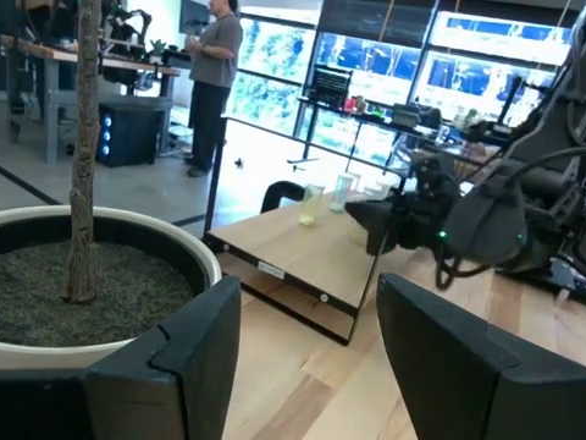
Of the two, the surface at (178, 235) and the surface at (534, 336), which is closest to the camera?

the surface at (178, 235)

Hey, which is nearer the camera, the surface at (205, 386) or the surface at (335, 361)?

the surface at (205, 386)

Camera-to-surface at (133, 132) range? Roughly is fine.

318 cm

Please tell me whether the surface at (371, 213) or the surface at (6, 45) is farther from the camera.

the surface at (6, 45)

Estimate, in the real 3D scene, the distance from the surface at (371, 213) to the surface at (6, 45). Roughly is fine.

377 cm

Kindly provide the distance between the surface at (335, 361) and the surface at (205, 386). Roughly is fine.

32 cm

